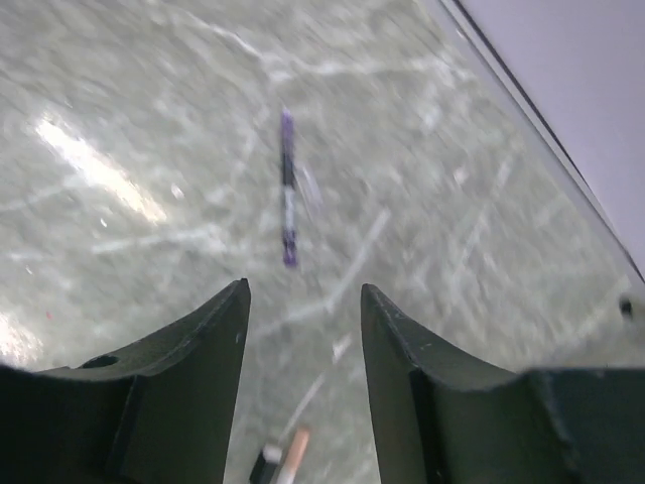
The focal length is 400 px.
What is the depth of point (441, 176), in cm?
36.7
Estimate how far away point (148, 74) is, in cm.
26.8
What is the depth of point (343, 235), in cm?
32.7
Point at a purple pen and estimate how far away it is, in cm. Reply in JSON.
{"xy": [287, 120], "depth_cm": 30.6}
